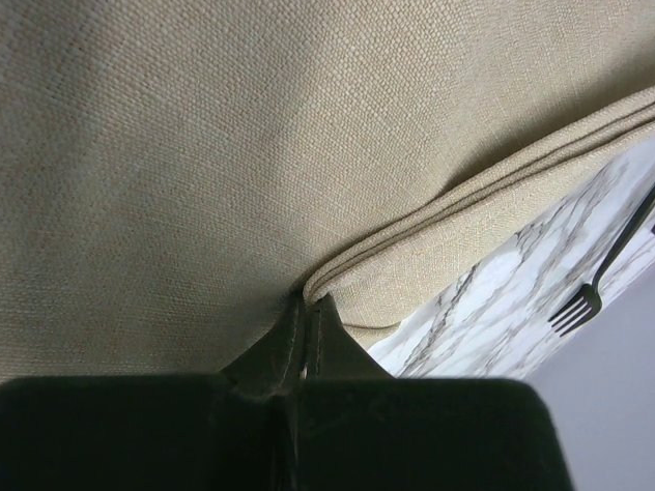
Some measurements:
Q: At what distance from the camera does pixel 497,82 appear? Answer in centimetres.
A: Approximately 12.3 centimetres.
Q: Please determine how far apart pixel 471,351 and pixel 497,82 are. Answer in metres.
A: Best guess: 0.259 metres.
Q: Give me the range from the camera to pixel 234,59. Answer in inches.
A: I'd say 3.2 inches.
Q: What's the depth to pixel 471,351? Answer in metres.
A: Pixel 471,351 sits about 0.333 metres away.
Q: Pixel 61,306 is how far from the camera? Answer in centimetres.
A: About 10.1 centimetres from the camera.
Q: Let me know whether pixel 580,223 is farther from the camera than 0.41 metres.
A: No.
